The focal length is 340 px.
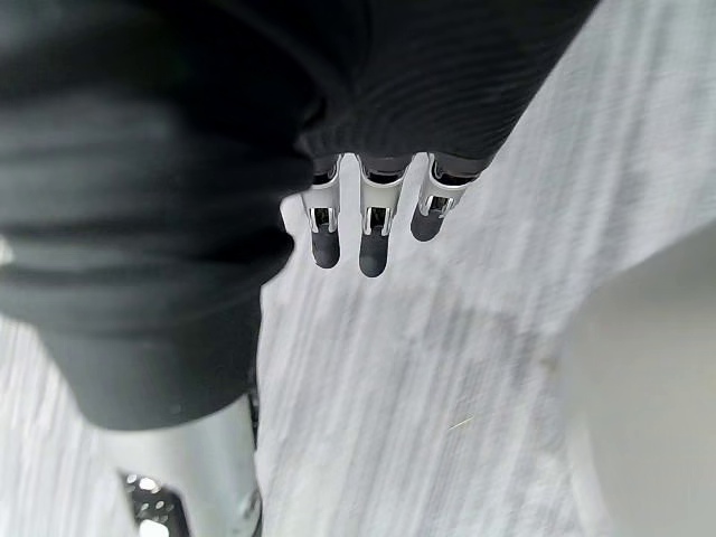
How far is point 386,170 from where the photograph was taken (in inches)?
5.06

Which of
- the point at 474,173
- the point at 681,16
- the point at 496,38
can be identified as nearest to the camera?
the point at 496,38

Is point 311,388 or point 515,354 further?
point 311,388

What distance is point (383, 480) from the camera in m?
0.570

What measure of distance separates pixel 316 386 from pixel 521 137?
539mm

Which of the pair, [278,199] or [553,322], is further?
[553,322]

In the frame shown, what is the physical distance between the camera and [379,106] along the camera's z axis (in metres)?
0.069

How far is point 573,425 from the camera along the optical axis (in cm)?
45.2

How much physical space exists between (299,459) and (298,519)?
0.371ft

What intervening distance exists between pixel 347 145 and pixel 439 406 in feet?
1.729

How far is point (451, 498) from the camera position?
0.519m

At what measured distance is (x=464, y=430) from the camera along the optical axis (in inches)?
20.25

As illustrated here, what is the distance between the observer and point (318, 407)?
63.4cm

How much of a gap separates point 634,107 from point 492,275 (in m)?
0.280

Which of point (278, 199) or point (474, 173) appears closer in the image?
point (278, 199)

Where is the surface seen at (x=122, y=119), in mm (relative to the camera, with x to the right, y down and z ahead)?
(-27, -20, 41)

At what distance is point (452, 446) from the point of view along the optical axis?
20.52 inches

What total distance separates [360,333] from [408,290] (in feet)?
0.387

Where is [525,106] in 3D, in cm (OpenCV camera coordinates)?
(4.4, -4.4, 8.4)

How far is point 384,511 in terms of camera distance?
0.567 meters

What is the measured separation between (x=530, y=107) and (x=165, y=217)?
585 mm

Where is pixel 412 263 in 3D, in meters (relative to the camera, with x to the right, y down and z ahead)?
(0.107, -0.033, 0.564)

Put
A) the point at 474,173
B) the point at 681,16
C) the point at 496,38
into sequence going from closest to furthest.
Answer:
the point at 496,38 → the point at 474,173 → the point at 681,16
